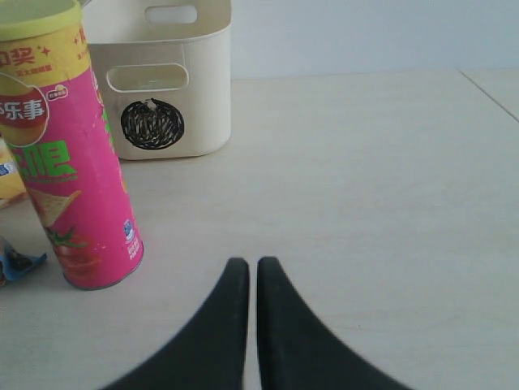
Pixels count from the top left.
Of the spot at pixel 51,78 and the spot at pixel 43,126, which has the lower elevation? The one that's lower is the spot at pixel 43,126.
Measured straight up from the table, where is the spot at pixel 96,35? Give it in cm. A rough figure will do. The spot at pixel 96,35 is 11 centimeters above the table.
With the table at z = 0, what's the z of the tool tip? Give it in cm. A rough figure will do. The tool tip's height over the table is 16 centimeters.
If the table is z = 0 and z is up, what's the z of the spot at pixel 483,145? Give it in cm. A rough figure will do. The spot at pixel 483,145 is 0 centimeters above the table.
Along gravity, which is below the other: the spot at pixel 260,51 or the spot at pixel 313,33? Of the spot at pixel 260,51 and the spot at pixel 313,33, the spot at pixel 260,51 is lower.
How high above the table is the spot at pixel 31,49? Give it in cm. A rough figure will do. The spot at pixel 31,49 is 19 centimeters above the table.
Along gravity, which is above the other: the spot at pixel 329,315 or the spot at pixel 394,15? Of the spot at pixel 329,315 and the spot at pixel 394,15, the spot at pixel 394,15 is higher.
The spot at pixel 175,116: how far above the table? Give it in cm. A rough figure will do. Relative to the table, the height of the spot at pixel 175,116 is 6 centimeters.
